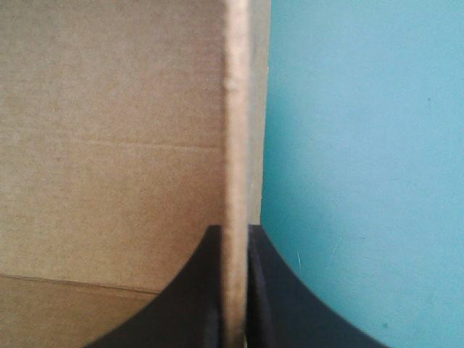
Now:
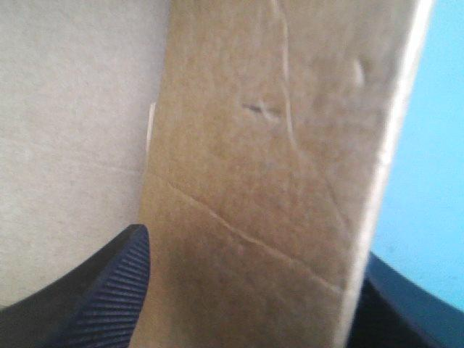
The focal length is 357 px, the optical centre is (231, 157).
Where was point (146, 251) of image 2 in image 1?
on the gripper
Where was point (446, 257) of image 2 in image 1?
[360, 224]
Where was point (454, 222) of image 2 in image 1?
[364, 201]
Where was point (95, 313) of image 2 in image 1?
on the gripper
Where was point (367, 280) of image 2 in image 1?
on the gripper
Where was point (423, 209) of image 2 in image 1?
[343, 192]
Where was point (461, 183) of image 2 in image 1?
[366, 177]
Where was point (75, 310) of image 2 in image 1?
on the gripper
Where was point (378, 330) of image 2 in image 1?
on the gripper
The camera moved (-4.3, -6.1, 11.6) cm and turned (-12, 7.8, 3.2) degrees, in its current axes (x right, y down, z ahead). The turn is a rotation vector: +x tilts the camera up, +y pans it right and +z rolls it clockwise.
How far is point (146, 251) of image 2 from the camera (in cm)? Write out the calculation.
Same point in image 1: it moves with the camera, so can't triangulate
Depth ≈ 11.7 cm
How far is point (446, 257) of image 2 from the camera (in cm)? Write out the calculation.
Same point in image 1: (360, 224)
Lens distortion: small
With the camera's turn undone = (360, 224) rotated by (12, -7.8, -3.2) degrees = (307, 142)
Parallax in x = 307 - 446 = -139 px
Pixels from centre = 307 - 231 = 76 px
Depth = (focal length × move right - pixels from centre × move ahead) / parallax = (357 × (-4.3) - 76 × 11.6) / (-139) = (-1535.1 - 881.6) / (-139) = -2416.7 / (-139) = 17.4 cm
